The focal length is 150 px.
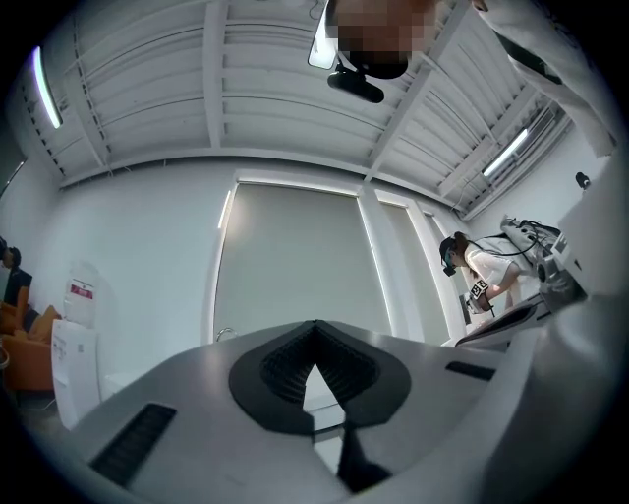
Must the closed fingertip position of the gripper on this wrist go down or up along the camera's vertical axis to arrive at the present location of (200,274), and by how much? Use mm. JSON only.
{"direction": "down", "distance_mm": 104}

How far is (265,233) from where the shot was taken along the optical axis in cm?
134.8

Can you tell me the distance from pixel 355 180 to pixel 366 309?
1.614 meters

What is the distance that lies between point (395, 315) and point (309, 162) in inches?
79.27

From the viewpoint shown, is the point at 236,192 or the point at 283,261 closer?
the point at 283,261

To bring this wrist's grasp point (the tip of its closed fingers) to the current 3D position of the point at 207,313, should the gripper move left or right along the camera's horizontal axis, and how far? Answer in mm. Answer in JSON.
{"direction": "left", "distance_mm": 736}

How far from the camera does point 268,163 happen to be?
1.572m

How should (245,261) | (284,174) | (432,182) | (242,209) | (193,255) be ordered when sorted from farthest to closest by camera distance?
(432,182) > (284,174) > (242,209) > (245,261) > (193,255)

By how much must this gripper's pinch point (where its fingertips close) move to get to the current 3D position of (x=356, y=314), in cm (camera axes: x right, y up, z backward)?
(36.2, -50.7, -112.3)

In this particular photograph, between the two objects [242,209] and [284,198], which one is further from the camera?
[284,198]

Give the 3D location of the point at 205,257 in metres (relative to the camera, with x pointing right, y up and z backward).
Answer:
(-0.788, -0.044, -0.938)

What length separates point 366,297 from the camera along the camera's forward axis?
4.366ft

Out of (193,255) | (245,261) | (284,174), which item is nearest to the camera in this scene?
(193,255)

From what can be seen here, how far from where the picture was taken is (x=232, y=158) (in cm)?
147.5

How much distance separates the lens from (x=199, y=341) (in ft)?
2.270

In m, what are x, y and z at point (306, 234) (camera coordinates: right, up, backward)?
(-0.084, 0.165, -1.462)

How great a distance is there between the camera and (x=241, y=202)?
1433 mm

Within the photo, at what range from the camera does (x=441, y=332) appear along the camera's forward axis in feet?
4.503

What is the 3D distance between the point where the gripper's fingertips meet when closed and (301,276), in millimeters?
1168

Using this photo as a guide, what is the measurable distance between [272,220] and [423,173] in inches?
98.36

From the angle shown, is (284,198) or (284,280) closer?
(284,280)

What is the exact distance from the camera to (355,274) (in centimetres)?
141.1

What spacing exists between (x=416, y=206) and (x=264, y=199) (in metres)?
2.258

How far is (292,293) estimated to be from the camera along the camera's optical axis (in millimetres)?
1172

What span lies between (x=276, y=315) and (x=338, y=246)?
0.878 meters

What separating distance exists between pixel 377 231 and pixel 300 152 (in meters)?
1.281

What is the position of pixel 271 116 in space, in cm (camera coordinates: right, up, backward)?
(-44.5, 140.2, -119.6)
